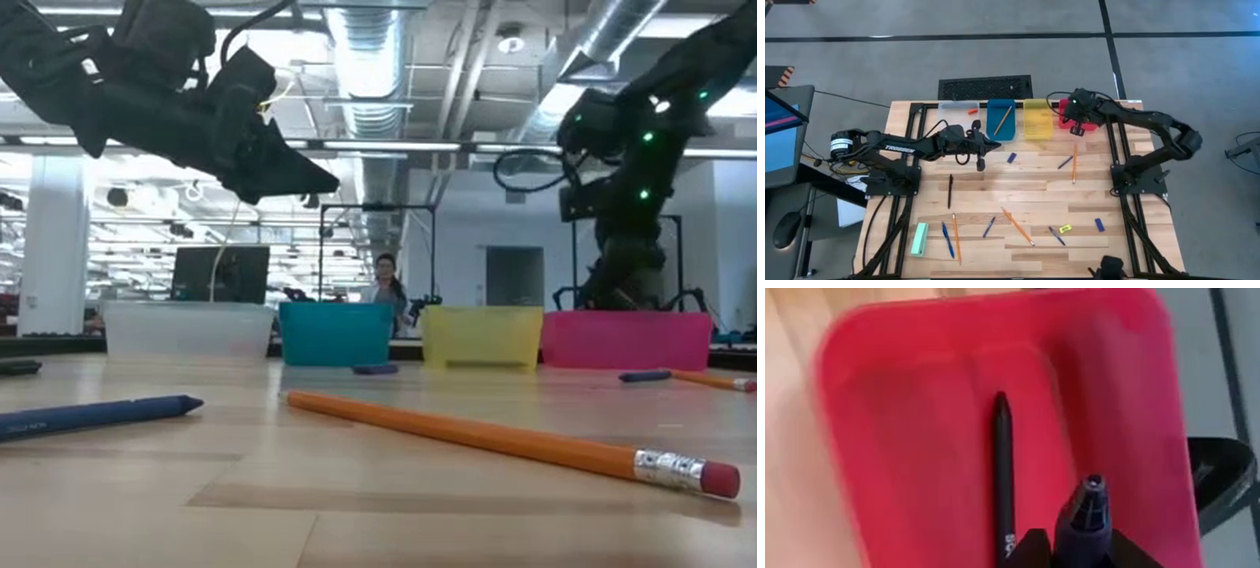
range to the purple pen @ column 1074, row 550:
8.4 cm
point column 898, row 506 z-depth:
18.4 cm
depth to point column 1128, row 508:
20.1 cm
point column 1237, row 402 camera depth:
171.4 cm
measured depth of point column 1162, row 548:
19.6 cm
which farther point column 1126, row 465 vs point column 1242, row 361:
point column 1242, row 361
the purple pen @ column 1074, row 550 → point column 1126, row 465 length:
11.9 cm
